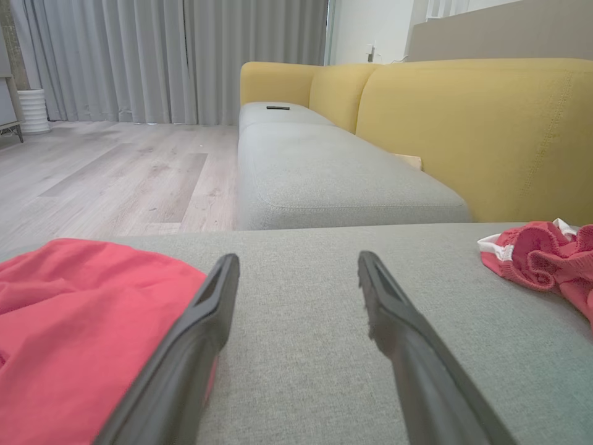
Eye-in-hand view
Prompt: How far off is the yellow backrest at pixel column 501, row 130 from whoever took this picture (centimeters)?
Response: 72.6

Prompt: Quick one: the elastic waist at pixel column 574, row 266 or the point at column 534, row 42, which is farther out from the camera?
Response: point at column 534, row 42

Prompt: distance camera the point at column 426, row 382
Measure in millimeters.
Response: 61

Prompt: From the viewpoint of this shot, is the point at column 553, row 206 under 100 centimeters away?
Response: Yes.

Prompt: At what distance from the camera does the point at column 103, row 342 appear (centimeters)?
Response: 17.8

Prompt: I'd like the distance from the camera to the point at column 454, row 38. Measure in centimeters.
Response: 135.4

